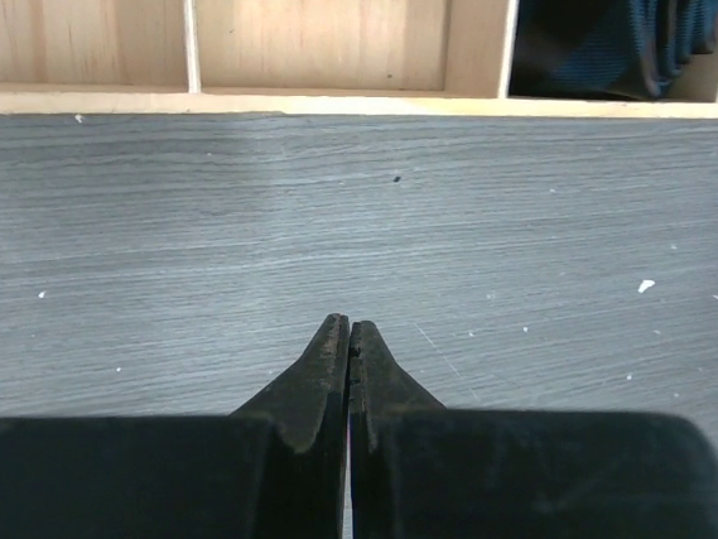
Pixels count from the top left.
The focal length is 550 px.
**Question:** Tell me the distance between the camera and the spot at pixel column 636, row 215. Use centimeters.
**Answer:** 30.1 centimeters

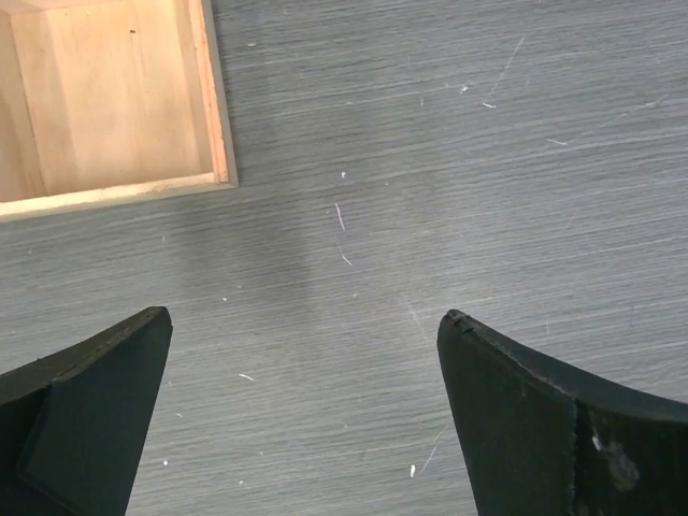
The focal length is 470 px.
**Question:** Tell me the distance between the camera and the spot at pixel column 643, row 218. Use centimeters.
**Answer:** 30.2 centimeters

